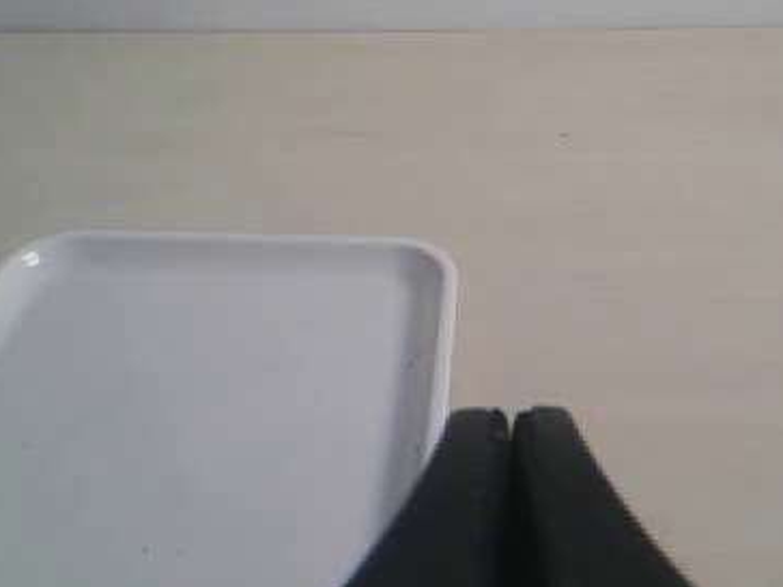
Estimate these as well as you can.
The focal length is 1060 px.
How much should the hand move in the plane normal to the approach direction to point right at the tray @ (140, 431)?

left 12.7 cm; down 13.9 cm

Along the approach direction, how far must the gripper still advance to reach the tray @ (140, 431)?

roughly 22.8 cm

